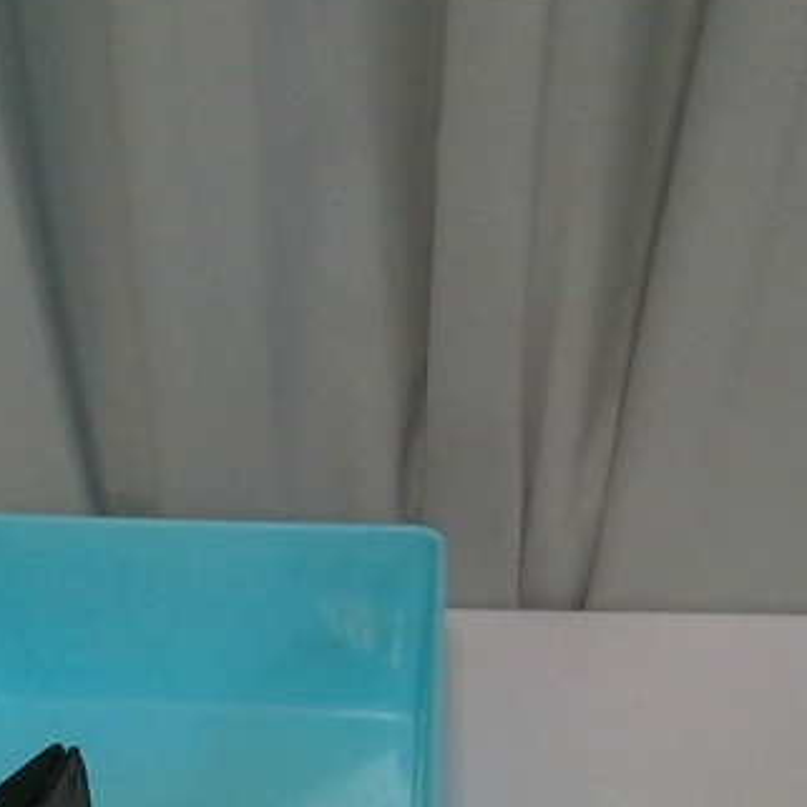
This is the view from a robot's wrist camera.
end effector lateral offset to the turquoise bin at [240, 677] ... Left by 0.078 m.
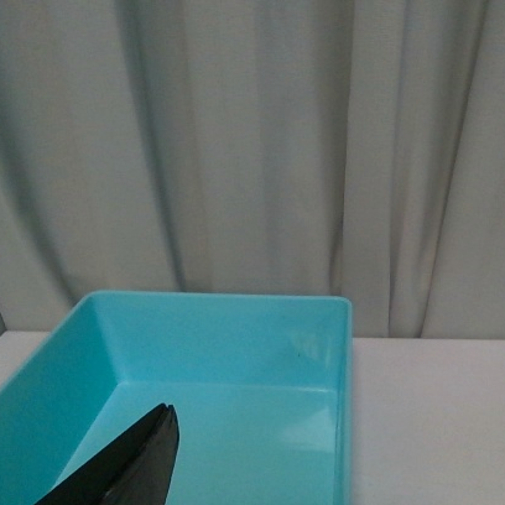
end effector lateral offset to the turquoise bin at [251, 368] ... Left by 0.077 m.
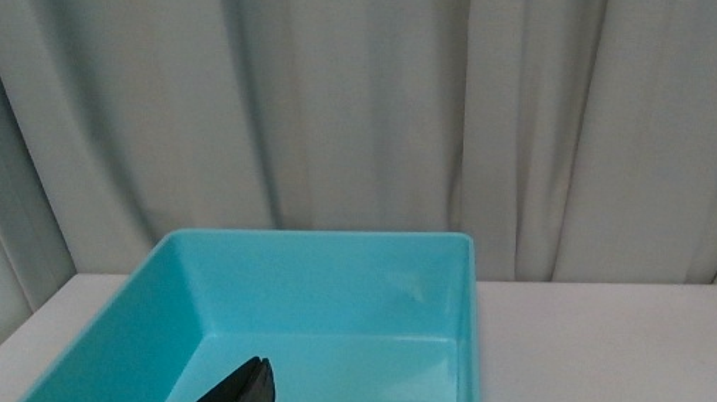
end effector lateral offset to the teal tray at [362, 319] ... Left by 0.075 m.
